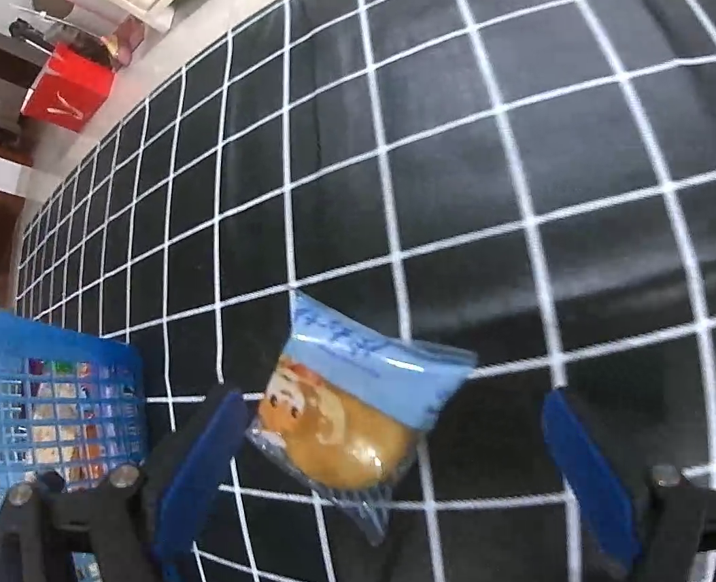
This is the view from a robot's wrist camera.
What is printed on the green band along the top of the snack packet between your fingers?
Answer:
The band is blue, not green; it has blue writing.
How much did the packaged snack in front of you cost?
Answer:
I can't tell its price from the photo.
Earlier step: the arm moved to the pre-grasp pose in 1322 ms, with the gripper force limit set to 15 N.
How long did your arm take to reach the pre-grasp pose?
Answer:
1322 ms
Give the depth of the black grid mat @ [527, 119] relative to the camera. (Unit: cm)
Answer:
Estimated at 13 cm.
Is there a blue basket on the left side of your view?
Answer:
Yes, a blue basket is partly visible on the left.
